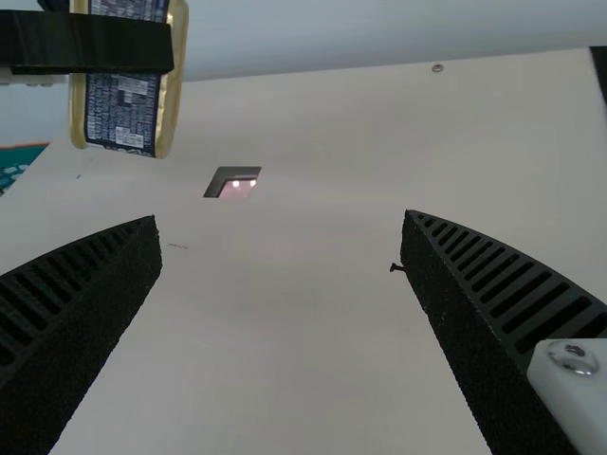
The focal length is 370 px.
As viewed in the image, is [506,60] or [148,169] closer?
[506,60]

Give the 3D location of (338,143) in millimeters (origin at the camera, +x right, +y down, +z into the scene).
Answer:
(40, -99, 440)

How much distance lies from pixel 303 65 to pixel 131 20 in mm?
439

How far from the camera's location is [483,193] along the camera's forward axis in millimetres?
348

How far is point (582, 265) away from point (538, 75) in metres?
0.25

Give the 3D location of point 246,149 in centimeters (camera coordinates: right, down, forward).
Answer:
(-7.4, -10.0, 47.7)

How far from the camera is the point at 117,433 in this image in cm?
30.1

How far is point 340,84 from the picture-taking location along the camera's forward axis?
0.51 metres

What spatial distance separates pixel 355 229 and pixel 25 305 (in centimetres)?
30.4

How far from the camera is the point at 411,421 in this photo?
10.01 inches

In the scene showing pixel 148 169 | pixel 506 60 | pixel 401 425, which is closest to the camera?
pixel 401 425

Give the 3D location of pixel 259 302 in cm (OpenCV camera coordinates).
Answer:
(-4.1, 6.9, 34.0)

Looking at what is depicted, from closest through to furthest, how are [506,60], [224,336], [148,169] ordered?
[224,336]
[506,60]
[148,169]

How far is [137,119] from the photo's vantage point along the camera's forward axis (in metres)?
0.21

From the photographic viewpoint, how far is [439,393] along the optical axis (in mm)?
259

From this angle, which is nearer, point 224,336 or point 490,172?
point 224,336

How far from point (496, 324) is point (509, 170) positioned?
1.094 ft

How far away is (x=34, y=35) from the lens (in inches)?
6.47

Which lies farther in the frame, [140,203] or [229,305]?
[140,203]

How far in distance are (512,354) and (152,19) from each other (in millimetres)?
219

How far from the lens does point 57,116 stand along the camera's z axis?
2.653ft

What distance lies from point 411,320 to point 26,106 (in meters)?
0.92

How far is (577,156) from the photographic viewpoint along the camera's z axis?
13.58 inches
